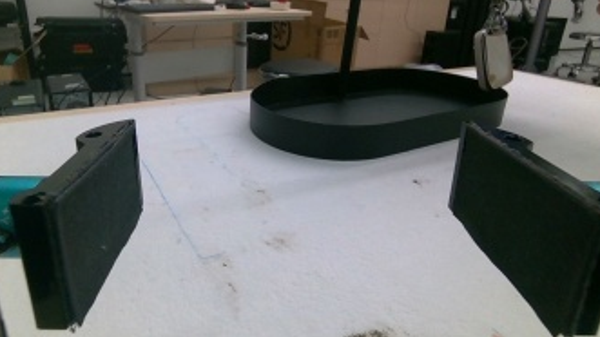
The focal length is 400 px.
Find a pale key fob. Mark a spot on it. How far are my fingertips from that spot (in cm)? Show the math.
Where the fingertips would meet: at (291, 149), depth ≈ 11.4 cm
Pale key fob: at (490, 42), depth ≈ 42.7 cm
Forward = object depth - fingertip depth = 42.7 - 11.4 = 31.3 cm
Right of the fingertips ≈ 24.5 cm
Down from the fingertips ≈ -9.6 cm
Total distance = √(forward² + right² + down²) = √(31.3² + 24.5² + (-9.6)²) = 40.9 cm
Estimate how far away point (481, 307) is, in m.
0.186
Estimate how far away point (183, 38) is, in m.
2.205
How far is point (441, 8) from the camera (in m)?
3.103
